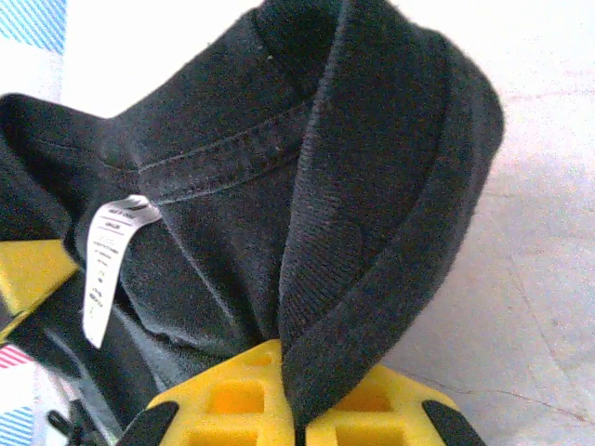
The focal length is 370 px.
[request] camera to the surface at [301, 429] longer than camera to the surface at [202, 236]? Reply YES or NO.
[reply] NO
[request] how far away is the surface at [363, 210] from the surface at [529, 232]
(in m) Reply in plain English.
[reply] roughly 0.103m
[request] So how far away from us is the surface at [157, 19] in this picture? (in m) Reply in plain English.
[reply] Roughly 0.318m.
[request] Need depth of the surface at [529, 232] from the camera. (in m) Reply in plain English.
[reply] 0.133m or so.
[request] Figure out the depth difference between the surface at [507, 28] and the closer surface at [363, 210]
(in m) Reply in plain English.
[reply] About 0.074m further away.
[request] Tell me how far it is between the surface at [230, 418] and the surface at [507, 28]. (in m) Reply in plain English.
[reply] I'd say 0.159m.
